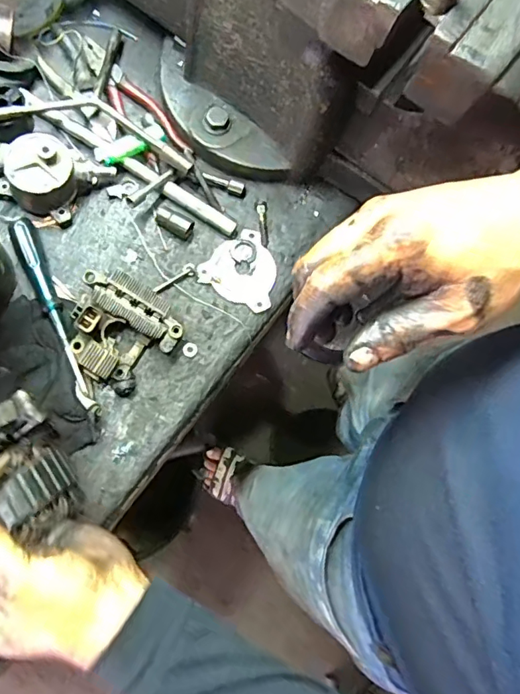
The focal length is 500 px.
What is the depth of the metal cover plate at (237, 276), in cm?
53.8
